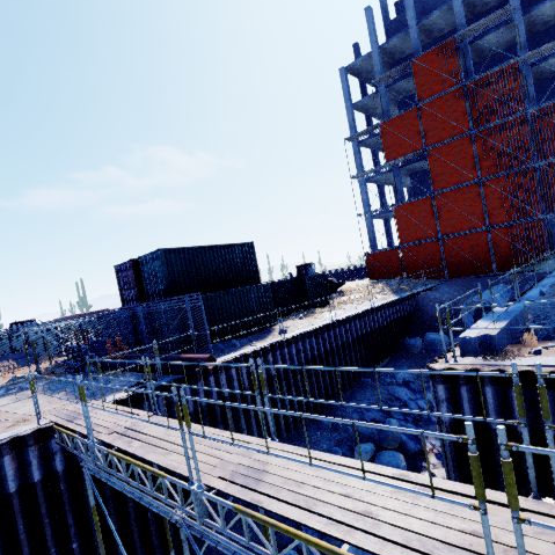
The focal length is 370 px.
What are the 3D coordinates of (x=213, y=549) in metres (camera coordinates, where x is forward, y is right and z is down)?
(11.82, -2.02, 8.80)

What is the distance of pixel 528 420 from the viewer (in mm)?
7104

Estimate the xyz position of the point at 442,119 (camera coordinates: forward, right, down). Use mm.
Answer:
(31657, 14273, -13536)

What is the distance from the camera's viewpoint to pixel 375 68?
37302 millimetres

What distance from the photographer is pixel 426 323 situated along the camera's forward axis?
81.5 feet

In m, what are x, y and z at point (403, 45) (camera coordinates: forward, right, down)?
(37.28, 12.79, -23.18)

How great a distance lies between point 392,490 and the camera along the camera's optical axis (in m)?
4.11

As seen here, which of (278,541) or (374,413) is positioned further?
(374,413)

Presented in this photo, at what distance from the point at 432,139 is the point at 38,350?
119 feet

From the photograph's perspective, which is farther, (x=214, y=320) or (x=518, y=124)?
(x=518, y=124)

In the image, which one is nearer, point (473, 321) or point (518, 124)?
point (473, 321)

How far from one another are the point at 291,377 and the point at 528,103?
1156 inches

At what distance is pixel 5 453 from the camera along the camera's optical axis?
9.18 meters

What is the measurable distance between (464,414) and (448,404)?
0.35m

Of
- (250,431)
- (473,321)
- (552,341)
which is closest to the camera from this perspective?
(552,341)

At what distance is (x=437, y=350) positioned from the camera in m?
22.2

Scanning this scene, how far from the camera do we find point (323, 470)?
15.9ft

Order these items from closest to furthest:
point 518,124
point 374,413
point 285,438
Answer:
point 285,438
point 374,413
point 518,124

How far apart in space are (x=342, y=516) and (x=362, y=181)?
3911 centimetres

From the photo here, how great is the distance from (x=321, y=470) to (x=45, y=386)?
50.8ft

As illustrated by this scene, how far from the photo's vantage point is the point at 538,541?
297 cm

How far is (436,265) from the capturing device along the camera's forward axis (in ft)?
109

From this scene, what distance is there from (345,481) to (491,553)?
2.21 m
